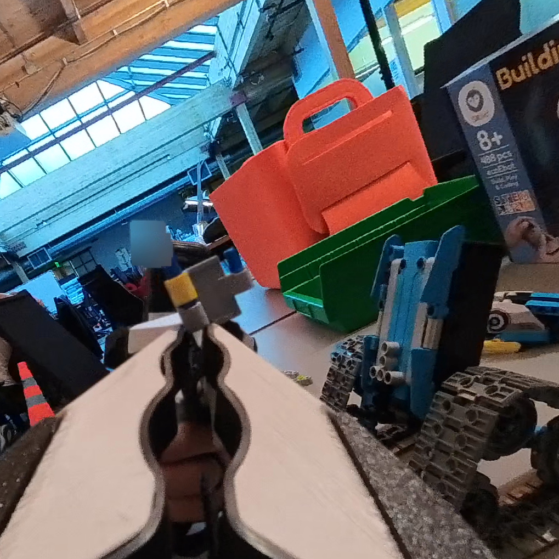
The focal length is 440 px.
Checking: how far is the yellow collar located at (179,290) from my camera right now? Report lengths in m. 0.147 meters
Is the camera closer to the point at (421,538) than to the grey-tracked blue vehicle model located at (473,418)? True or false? true
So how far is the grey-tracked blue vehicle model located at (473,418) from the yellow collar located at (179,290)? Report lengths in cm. 14.9 centimeters
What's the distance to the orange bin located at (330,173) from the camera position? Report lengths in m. 0.812 meters
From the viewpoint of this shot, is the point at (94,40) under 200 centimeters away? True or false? false
